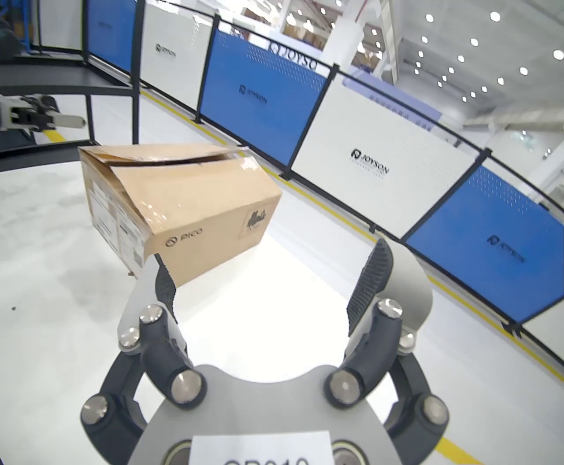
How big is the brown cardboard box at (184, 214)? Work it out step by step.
True size ≈ 35.9 cm
Edge pixels: (92, 217), (273, 212)
Size in the image = √((273 - 92)² + (217 - 212)²) = 181 px
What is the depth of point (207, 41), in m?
2.25
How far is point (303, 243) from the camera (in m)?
1.68
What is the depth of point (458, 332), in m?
1.64
